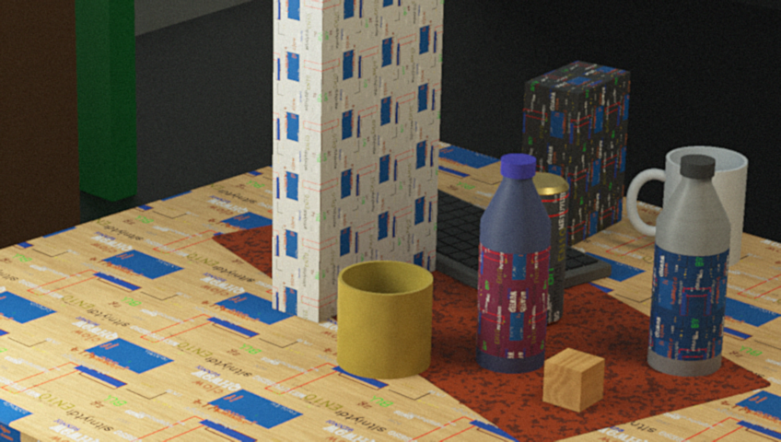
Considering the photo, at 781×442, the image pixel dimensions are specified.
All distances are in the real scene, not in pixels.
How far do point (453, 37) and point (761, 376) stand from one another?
359.4 centimetres

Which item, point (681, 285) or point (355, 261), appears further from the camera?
point (355, 261)

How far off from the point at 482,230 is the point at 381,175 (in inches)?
6.97

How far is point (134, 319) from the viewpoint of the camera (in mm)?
2186

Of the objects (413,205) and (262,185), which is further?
(262,185)

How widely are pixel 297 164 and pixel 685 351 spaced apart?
0.38 metres

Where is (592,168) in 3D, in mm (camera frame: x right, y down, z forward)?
(201, -53, 2387)

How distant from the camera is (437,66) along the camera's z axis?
2241mm

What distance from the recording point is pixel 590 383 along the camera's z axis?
79.46 inches

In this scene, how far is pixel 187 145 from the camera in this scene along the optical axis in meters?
4.83

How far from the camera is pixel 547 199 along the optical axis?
7.028 feet

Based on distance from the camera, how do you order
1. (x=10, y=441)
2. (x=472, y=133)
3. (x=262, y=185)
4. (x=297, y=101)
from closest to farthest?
1. (x=10, y=441)
2. (x=297, y=101)
3. (x=262, y=185)
4. (x=472, y=133)

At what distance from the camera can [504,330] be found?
207.3 cm

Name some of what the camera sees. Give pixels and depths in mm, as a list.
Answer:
- bottle (690, 275): 2057 mm

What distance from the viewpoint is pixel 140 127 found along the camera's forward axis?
4934mm

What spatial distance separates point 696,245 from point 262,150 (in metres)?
2.82

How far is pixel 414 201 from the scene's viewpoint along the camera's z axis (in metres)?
2.26

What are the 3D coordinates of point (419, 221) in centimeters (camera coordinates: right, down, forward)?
(2.8, 0.0, 227.6)
